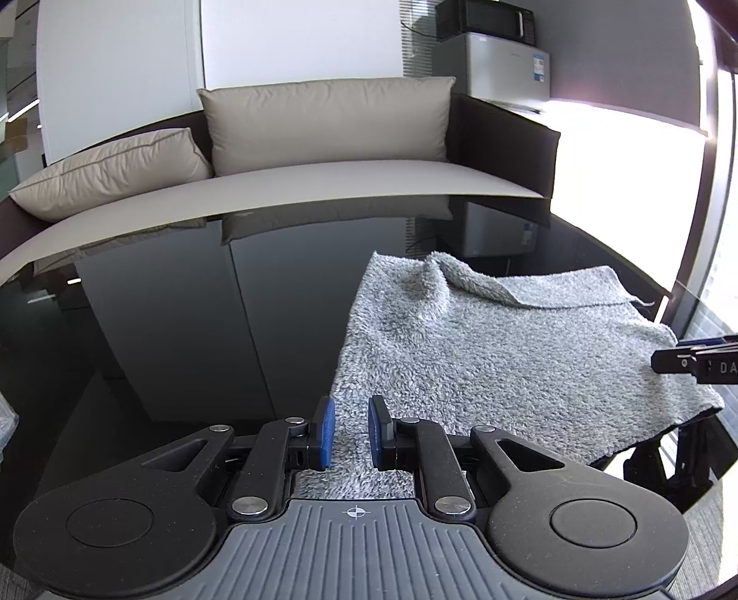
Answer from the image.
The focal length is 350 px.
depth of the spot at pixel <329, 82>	41.7 in.
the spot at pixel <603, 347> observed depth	8.8 in.
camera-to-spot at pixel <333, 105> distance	41.7 in.
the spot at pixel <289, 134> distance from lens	43.2 in.
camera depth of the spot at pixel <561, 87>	44.1 in.
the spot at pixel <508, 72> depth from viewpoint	45.5 in.
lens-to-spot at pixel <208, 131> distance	45.3 in.
